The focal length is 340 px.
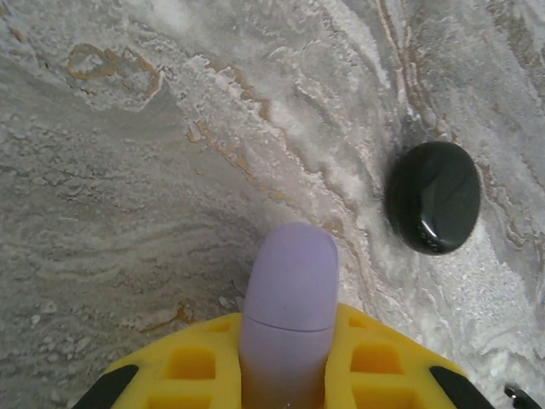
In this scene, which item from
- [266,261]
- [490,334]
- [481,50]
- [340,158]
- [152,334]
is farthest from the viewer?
[490,334]

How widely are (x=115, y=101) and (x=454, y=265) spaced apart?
6.91 inches

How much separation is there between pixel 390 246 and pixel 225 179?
0.277 ft

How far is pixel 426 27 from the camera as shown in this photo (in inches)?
6.07

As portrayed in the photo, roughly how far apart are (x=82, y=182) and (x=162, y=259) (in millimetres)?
29

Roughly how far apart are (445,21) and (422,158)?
81 mm

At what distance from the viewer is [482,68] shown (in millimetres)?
184

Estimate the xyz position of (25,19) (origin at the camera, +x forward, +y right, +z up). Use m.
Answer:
(0.074, -0.056, 0.042)

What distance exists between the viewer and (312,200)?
0.402 feet

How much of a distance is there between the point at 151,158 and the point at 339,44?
8.3 centimetres

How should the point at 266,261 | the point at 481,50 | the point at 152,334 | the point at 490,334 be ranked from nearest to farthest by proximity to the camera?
the point at 266,261 → the point at 152,334 → the point at 481,50 → the point at 490,334

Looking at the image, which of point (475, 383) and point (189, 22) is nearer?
point (189, 22)

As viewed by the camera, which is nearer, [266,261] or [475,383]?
[266,261]

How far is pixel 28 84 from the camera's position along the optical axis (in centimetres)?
7.5

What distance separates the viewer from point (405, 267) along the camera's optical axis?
6.09 inches

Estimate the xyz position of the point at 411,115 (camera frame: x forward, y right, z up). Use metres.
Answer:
(0.151, 0.061, 0.041)

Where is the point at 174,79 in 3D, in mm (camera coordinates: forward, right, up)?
(93, -28, 35)

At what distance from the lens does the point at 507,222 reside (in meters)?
0.211

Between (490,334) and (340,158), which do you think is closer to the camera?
(340,158)

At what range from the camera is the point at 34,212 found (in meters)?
0.077

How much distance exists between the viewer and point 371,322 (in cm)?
7.9

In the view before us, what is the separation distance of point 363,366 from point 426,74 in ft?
0.453

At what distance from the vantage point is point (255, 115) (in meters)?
0.108
